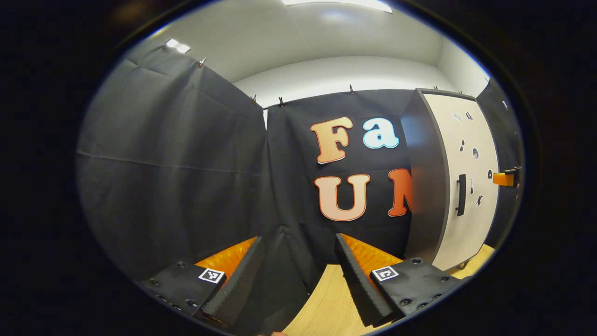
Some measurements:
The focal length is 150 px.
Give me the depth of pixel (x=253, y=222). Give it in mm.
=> 739 mm
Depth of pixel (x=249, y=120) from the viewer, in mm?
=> 893 mm
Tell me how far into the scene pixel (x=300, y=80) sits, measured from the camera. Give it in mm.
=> 1573 mm
